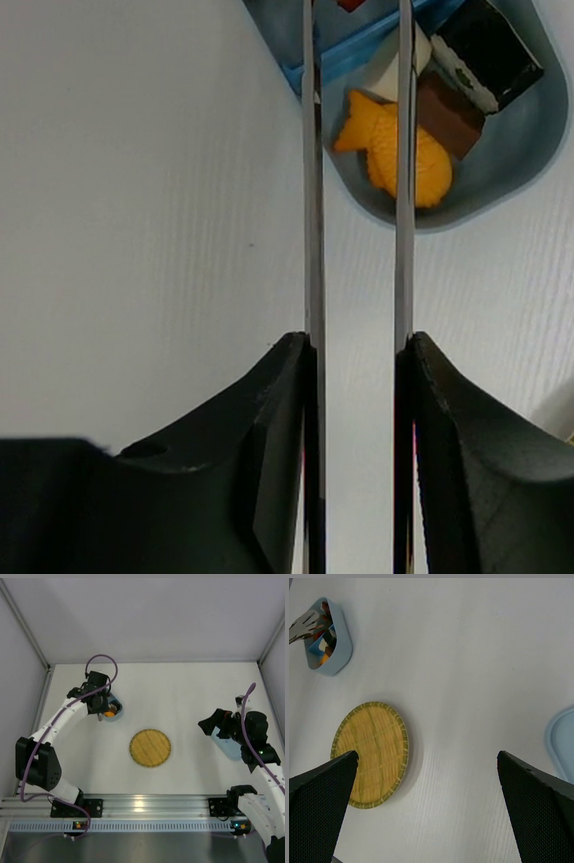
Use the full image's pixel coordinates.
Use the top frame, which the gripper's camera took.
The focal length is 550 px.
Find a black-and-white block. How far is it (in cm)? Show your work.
Location: (486, 51)
Edges: (450, 17), (516, 97)
Size in the image = √((516 - 450)² + (97 - 17)²) = 104 px
Real size ≈ 4.0 cm
Depth = focal length · real size / size in the image = 550 · 4.0 / 104 = 21.2 cm
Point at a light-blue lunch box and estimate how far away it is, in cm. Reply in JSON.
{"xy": [531, 149], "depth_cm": 24.5}
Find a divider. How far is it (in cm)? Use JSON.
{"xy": [381, 34], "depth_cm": 22.5}
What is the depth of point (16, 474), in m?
0.03
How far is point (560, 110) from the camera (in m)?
0.22
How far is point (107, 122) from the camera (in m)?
0.26
